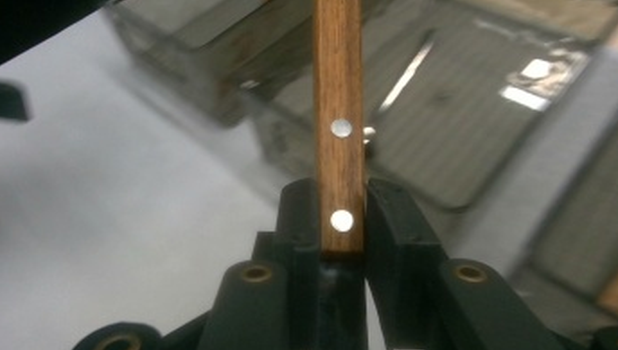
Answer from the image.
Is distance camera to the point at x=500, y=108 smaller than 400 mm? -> Yep.
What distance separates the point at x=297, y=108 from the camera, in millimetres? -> 298 mm.
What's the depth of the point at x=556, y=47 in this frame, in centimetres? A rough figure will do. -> 33 cm.
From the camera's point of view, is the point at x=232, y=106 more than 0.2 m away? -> Yep.
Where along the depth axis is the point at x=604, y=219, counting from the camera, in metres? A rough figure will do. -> 0.24 m.
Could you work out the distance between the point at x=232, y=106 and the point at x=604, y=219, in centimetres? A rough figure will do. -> 26 cm.
